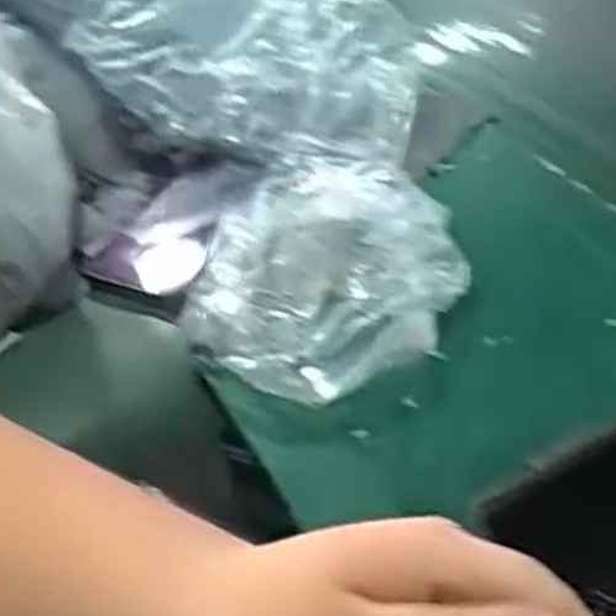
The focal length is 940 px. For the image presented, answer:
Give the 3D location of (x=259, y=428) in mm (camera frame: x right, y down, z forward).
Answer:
(-27, 66, 517)

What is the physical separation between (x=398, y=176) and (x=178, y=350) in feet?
0.572

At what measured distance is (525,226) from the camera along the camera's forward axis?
62.3 centimetres

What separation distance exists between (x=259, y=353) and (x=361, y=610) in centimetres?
28.5

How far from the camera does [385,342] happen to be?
0.538 m

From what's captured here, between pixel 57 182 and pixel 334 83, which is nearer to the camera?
pixel 57 182

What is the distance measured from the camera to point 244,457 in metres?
0.531

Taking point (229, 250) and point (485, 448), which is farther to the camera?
point (229, 250)

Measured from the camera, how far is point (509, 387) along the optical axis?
1.698 ft

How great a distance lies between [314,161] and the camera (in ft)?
2.020

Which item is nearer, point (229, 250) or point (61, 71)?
point (229, 250)

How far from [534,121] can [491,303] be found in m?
0.234

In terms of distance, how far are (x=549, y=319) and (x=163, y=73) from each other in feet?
1.249

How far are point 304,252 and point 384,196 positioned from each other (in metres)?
0.061

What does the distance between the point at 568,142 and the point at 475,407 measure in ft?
0.970

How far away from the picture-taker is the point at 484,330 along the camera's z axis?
1.782ft

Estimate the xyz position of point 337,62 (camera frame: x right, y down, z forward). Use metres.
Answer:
(0.024, -0.203, 0.773)

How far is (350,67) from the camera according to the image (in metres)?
0.774

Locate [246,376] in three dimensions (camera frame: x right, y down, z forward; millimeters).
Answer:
(-34, 39, 534)

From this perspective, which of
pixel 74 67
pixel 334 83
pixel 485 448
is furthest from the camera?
pixel 334 83

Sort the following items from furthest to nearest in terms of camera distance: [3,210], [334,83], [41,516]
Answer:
[334,83], [3,210], [41,516]

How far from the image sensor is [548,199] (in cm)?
63.9

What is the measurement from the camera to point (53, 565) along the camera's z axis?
0.319 metres
